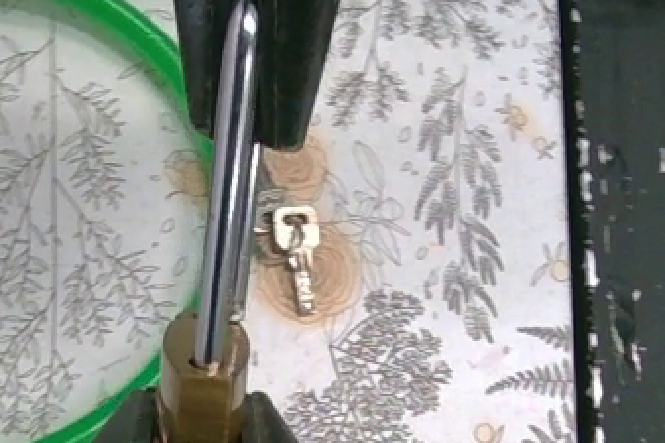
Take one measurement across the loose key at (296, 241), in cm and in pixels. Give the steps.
Real size ~ 3.7 cm
Opposite edges: (296, 205), (296, 304)
Size in the image = 304 - 205 = 99 px
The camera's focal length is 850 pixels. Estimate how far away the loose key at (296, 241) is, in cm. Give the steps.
Depth = focal length * real size / size in the image = 850 * 3.7 / 99 = 31.8 cm
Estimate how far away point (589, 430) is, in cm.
32.5
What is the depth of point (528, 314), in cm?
32.9
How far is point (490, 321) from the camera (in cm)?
32.6
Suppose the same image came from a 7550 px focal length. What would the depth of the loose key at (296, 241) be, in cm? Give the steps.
Depth = focal length * real size / size in the image = 7550 * 3.7 / 99 = 282.2 cm
